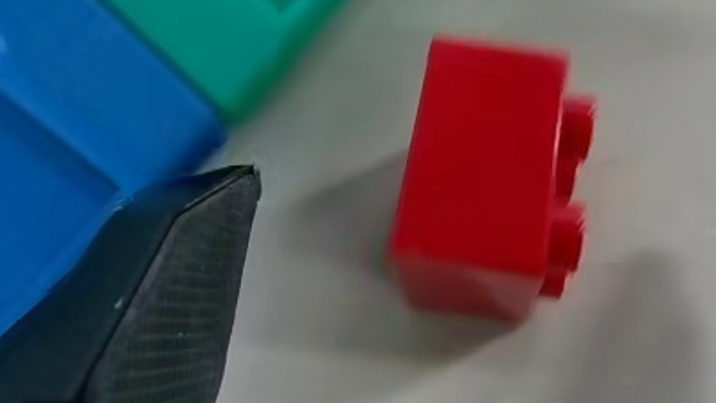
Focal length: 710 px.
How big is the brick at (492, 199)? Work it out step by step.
Actual size ≈ 4.1 cm
Edges: (473, 315), (518, 47)
Apparent size = √((518 - 473)² + (315 - 47)²) = 272 px
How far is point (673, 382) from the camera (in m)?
0.103
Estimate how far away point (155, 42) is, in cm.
9.5
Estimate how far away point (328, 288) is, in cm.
11.4
